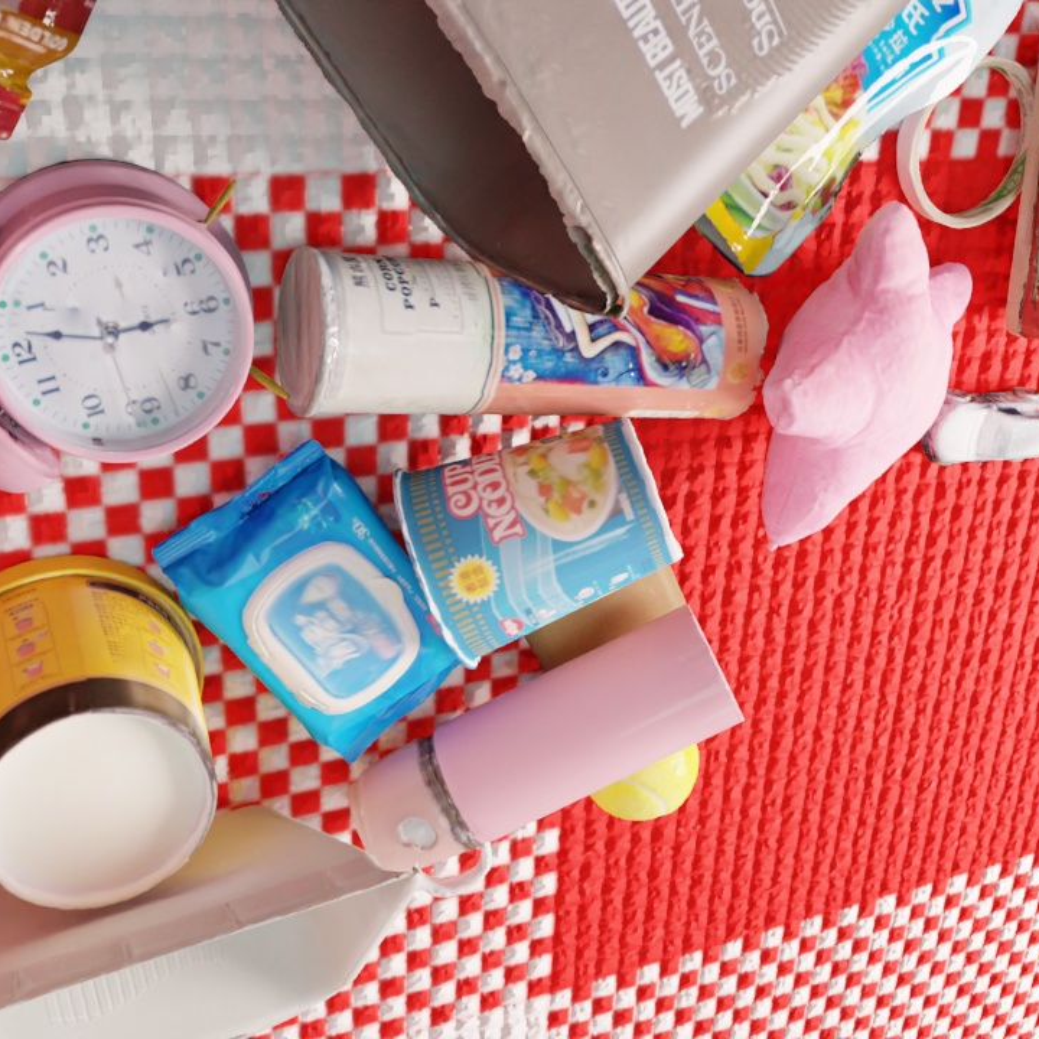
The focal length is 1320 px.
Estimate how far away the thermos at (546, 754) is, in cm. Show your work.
Edge pixels: (357, 836), (717, 662)
Physical span across the line of sight: about 20.3 cm
Span in pixels = sqrt((717 - 357)^2 + (836 - 662)^2) = 400 px
Depth = focal length * physical span / span in pixels = 1320 * 20.3 / 400 = 67.0 cm
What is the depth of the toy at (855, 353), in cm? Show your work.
Edge pixels: (967, 269), (764, 529)
Physical span across the line of sight: about 16.4 cm
Span in pixels = sqrt((967 - 764)^2 + (529 - 269)^2) = 330 px
Depth = focal length * physical span / span in pixels = 1320 * 16.4 / 330 = 65.6 cm
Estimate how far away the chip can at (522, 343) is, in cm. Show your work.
Edge pixels: (275, 330), (767, 330)
Physical span across the line of sight: about 22.1 cm
Span in pixels = 767 - 275 = 492 px
Depth = focal length * physical span / span in pixels = 1320 * 22.1 / 492 = 59.3 cm
